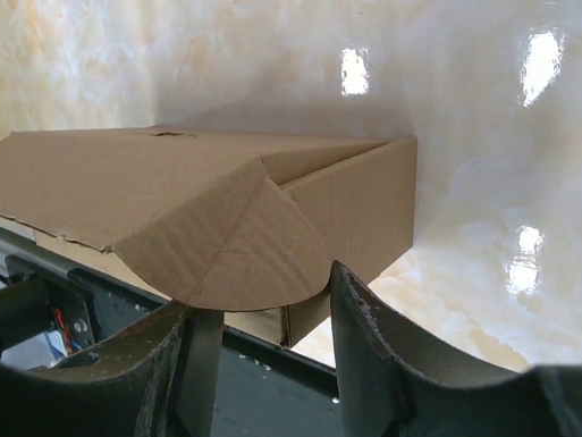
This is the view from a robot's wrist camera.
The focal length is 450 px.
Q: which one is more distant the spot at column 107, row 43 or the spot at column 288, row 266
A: The spot at column 107, row 43
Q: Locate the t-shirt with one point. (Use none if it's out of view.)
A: none
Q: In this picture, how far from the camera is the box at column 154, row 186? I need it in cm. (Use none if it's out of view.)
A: Around 12.0 cm
